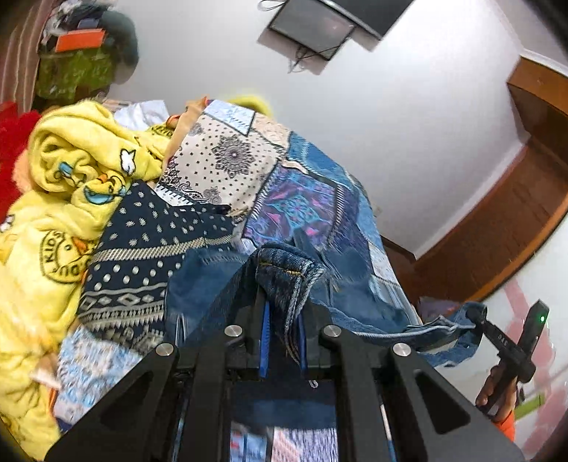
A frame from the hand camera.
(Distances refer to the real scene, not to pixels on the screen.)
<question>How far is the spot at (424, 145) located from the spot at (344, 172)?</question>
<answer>About 44.0 inches</answer>
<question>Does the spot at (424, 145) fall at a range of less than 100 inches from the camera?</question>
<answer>Yes</answer>
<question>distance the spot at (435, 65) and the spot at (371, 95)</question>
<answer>About 22.5 inches</answer>
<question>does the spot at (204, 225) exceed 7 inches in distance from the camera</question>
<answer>Yes</answer>
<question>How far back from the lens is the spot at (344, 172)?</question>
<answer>About 30.3 inches</answer>
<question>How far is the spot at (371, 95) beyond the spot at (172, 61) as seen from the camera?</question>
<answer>About 8.6 inches</answer>
